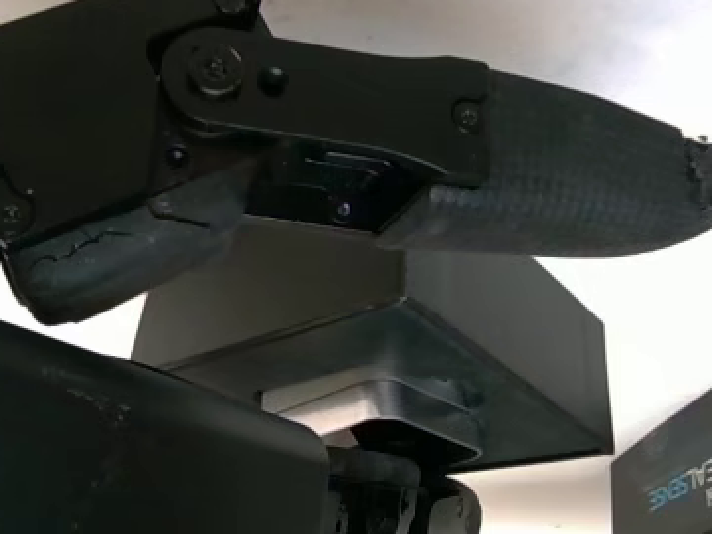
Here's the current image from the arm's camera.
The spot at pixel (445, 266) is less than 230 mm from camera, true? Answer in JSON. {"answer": true}
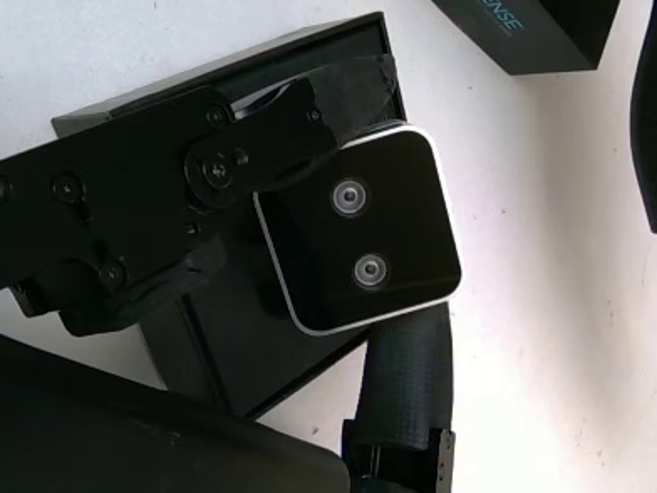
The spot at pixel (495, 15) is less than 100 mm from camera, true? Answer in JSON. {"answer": false}
